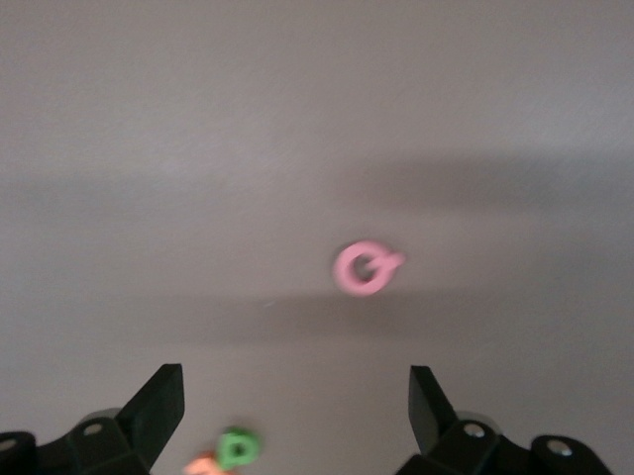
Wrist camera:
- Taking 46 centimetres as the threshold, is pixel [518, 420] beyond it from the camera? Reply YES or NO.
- NO
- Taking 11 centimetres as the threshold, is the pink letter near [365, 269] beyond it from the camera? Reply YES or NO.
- YES
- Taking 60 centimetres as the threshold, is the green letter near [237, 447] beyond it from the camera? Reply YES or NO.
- NO
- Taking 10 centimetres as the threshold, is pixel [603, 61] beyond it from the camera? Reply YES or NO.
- YES
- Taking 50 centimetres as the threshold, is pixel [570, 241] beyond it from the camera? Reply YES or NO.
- NO
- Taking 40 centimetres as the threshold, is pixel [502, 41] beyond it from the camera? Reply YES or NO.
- NO
